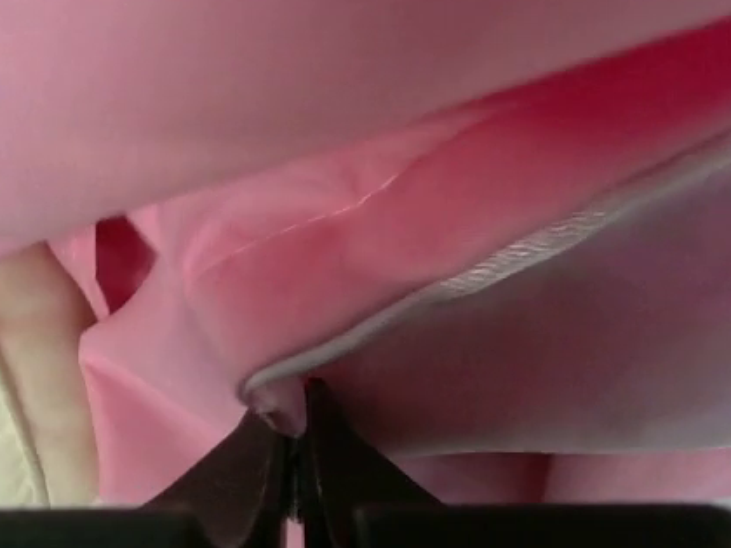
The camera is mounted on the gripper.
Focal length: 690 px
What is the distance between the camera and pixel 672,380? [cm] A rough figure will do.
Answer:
about 11 cm
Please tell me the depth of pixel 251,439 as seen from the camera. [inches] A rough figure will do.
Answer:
about 4 in
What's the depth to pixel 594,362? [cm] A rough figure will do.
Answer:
about 12 cm
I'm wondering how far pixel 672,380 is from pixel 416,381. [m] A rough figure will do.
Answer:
about 0.04 m
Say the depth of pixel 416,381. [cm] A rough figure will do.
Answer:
about 12 cm
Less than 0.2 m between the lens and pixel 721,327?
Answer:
yes
